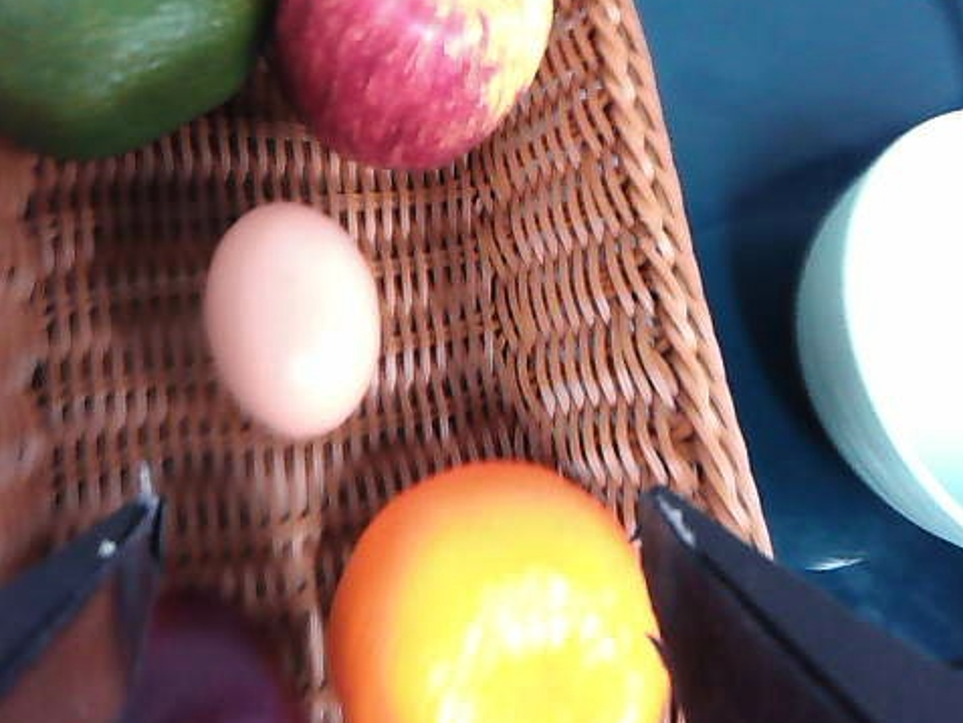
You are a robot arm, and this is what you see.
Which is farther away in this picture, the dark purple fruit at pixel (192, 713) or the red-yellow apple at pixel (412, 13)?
red-yellow apple
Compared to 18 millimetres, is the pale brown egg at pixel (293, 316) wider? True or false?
true
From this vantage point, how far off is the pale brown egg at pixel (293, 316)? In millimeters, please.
221
